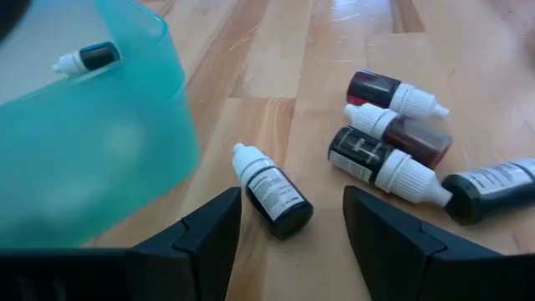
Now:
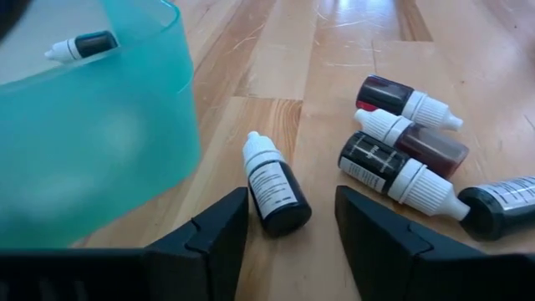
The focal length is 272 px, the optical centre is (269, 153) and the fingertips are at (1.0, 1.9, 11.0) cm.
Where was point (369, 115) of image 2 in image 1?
[357, 110]
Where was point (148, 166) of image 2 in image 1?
[149, 169]
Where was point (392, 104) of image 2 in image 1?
[380, 97]
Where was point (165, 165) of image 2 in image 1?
[165, 167]
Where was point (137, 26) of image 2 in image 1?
[133, 38]
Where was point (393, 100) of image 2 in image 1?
[381, 94]
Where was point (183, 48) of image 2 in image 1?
[173, 57]
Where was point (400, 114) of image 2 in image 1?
[388, 106]
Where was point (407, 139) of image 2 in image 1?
[393, 131]
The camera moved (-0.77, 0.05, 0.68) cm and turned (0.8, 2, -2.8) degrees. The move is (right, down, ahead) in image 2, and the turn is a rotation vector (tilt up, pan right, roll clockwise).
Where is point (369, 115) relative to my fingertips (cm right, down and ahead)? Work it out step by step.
In image 1: (357, 110)
Lens distortion: small
Corrected for the turn = (357, 110) rotated by (-0.8, -2, 2.8) degrees = (348, 118)
Shift in x = 348 - 369 = -21 px
Pixels from centre = 348 - 269 = 79 px
Depth = (focal length · move right - pixels from centre · move ahead) / shift = (272 · (-0.77) - 79 · 0.68) / (-21) = (-209.44 - 53.72) / (-21) = -263.16 / (-21) = 12.5 cm
Right of the camera = (x - centre x) · depth / focal length = (369 - 269) · 12.5 / 272 = 4.6 cm
Down from the camera = (y - centre y) · depth / focal length = (115 - 153) · 12.5 / 272 = -1.7 cm
Offset = (right, down, depth) - fingertips = (4.6, -1.7, 12.5) - (1.0, 1.9, 11.0) = (3.6, -3.6, 1.5) cm
Would the fingertips close on that exact spot? no
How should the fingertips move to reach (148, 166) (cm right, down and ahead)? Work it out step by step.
In image 1: (149, 169)
Lens distortion: small
Corrected for the turn = (149, 169) rotated by (-0.8, -2, 2.8) degrees = (137, 167)
Shift in x = 137 - 148 = -11 px
Pixels from centre = 137 - 269 = -132 px
Depth = (focal length · move right - pixels from centre · move ahead) / shift = (272 · (-0.77) - (-132) · 0.68) / (-11) = (-209.44 - (-89.76)) / (-11) = -119.68 / (-11) = 10.9 cm
Right of the camera = (x - centre x) · depth / focal length = (148 - 269) · 10.9 / 272 = -4.8 cm
Down from the camera = (y - centre y) · depth / focal length = (166 - 153) · 10.9 / 272 = 0.5 cm
Offset = (right, down, depth) - fingertips = (-4.8, 0.5, 10.9) - (1.0, 1.9, 11.0) = (-5.8, -1.4, -0.1) cm
Would the fingertips close on that exact spot? no
